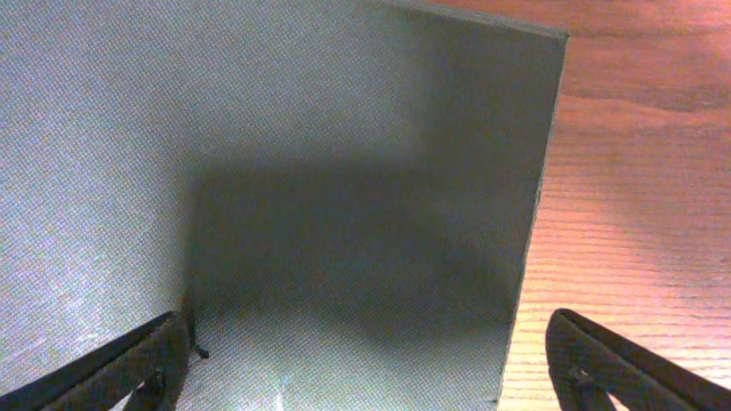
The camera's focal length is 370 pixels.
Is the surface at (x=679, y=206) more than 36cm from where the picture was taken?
no
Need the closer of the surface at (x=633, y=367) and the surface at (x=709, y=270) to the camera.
surface at (x=633, y=367)
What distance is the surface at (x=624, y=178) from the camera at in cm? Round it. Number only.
19
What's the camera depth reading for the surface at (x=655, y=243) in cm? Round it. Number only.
19
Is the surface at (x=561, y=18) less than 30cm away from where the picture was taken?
yes
